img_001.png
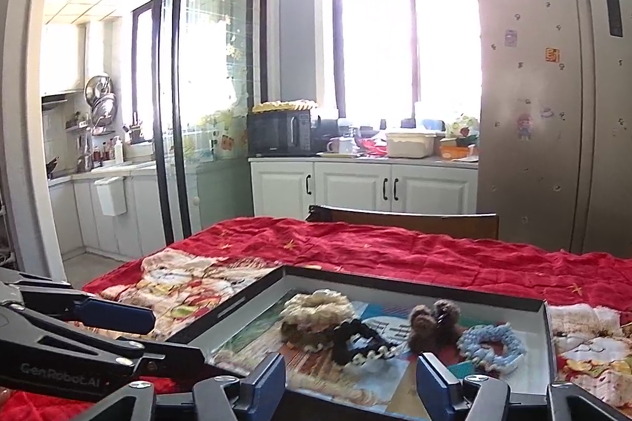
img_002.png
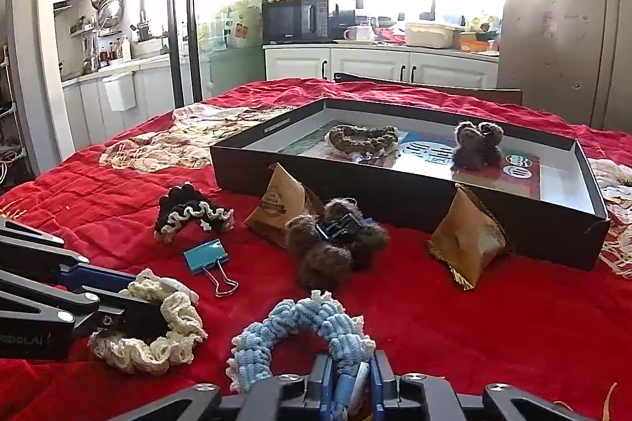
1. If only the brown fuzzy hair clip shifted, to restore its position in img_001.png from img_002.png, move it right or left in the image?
right
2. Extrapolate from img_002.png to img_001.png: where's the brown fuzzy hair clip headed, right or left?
right
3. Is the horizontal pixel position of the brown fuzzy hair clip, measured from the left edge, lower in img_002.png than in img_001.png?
yes
